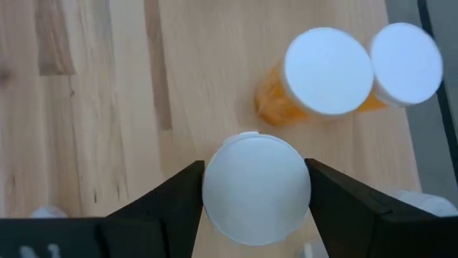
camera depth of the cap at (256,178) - 8.8 centimeters
